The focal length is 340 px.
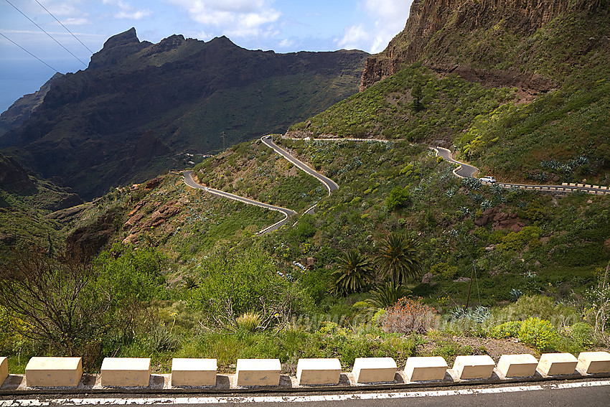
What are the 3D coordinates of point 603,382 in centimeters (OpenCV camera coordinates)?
(653, 392, 745)

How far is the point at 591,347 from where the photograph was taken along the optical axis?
869 centimetres

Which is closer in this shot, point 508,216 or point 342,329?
point 342,329

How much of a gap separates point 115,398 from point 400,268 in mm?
18290

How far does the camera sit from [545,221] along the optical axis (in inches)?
939

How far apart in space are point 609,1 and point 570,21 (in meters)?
5.01

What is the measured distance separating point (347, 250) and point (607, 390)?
2177 cm

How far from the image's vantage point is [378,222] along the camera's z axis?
100.0 ft

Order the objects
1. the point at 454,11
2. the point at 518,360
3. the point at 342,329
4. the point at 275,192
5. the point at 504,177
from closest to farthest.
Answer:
1. the point at 518,360
2. the point at 342,329
3. the point at 504,177
4. the point at 275,192
5. the point at 454,11

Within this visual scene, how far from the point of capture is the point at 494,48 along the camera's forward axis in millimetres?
56750

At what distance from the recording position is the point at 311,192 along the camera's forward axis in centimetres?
4897

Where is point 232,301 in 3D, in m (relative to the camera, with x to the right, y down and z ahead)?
(-2.82, 3.78, 13.23)

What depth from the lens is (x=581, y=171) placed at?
27.1 meters

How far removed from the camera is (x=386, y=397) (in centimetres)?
672

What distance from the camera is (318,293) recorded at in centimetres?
2434

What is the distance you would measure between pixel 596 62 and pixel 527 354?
54.3 m

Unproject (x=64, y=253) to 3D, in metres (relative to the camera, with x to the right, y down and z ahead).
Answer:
(-7.19, 1.51, 10.22)

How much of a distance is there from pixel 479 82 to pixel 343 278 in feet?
161

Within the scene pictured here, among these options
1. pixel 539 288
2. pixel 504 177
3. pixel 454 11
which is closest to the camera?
pixel 539 288

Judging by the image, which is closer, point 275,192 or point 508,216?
point 508,216

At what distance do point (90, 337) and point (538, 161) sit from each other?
110 ft

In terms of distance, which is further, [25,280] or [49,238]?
[49,238]

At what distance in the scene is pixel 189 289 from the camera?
68.6ft
